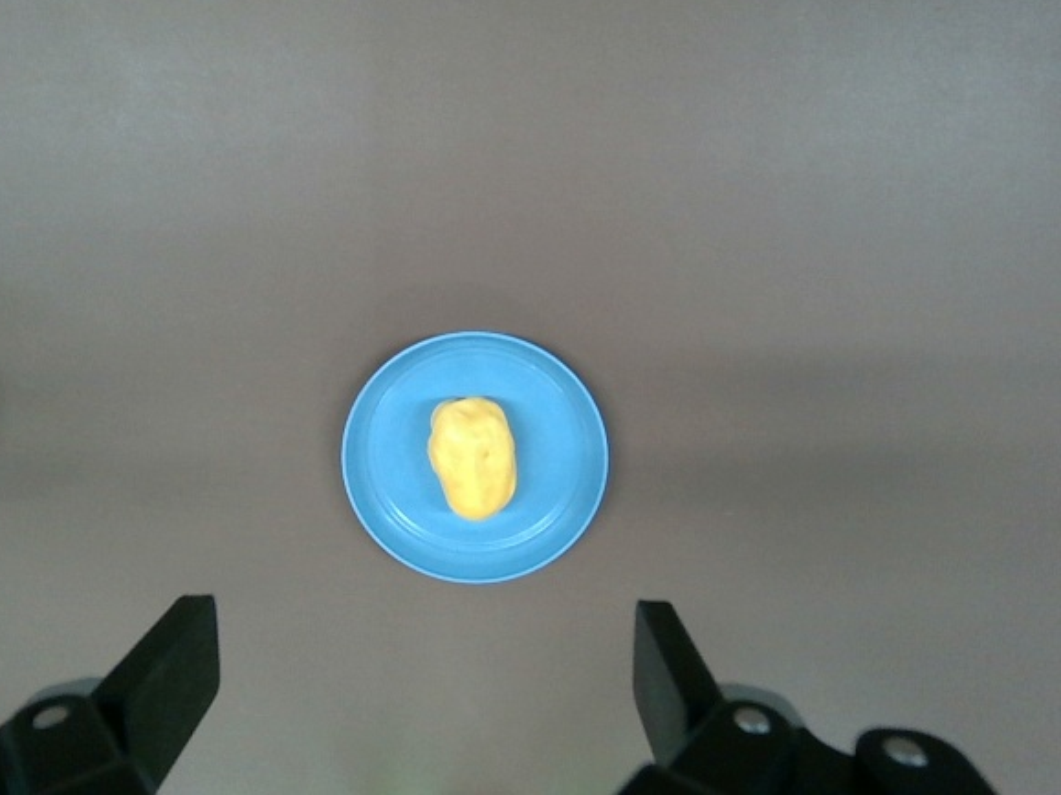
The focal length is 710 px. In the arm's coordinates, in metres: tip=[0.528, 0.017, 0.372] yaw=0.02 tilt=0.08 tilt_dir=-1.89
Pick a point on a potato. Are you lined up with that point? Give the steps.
Potato: at (475, 455)
Where the gripper would land: (473, 343)
Offset right in the image ≈ 0.002 m
Offset up in the image ≈ -0.071 m
Image right, in the arm's axes = (cos(yaw), sin(yaw)) = (cos(0.02), sin(0.02)) = (1.000, 0.020)
Image up, in the arm's axes = (-sin(yaw), cos(yaw)) = (-0.020, 1.000)
Move = offset right × image right + offset up × image up = 0.002 × (1.000, 0.020) + (-0.071) × (-0.020, 1.000) = (0.003, -0.071) m
Goal = tip + move = (0.528, 0.017) + (0.003, -0.071) = (0.531, -0.054) m
Distance to move = √(0.003² + (-0.071)²) = 0.071 m
Lined up (within 0.02 m)? 0.071 ≥ 0.02, so no
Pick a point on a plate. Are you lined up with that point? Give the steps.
Plate: at (559, 502)
Where the gripper would land: (473, 343)
Offset right in the image ≈ 0.066 m
Offset up in the image ≈ -0.124 m
Image right, in the arm's axes = (cos(yaw), sin(yaw)) = (cos(0.02), sin(0.02)) = (1.000, 0.020)
Image up, in the arm's axes = (-sin(yaw), cos(yaw)) = (-0.020, 1.000)
Move = offset right × image right + offset up × image up = 0.066 × (1.000, 0.020) + (-0.124) × (-0.020, 1.000) = (0.068, -0.123) m
Goal = tip + move = (0.528, 0.017) + (0.068, -0.123) = (0.596, -0.106) m
Distance to move = √(0.068² + (-0.123)²) = 0.141 m
Lined up (within 0.02 m)? 0.141 ≥ 0.02, so no
